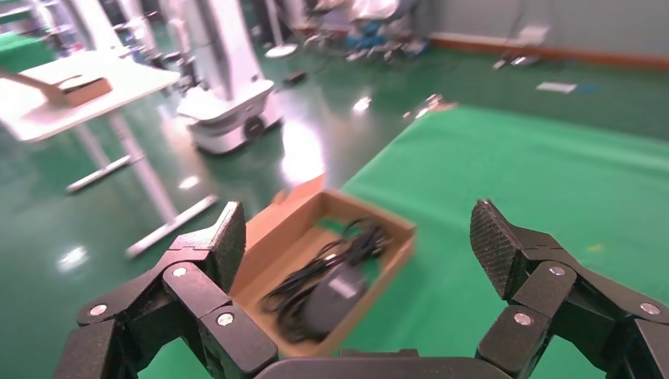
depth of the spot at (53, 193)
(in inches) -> 77.5 in
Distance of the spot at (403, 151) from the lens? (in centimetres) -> 70.7 cm
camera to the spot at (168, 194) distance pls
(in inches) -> 74.9 in
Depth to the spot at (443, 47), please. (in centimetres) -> 298.8 cm
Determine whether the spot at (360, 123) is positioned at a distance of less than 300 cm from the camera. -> Yes
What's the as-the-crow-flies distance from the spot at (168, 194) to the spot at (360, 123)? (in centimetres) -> 119.8 cm
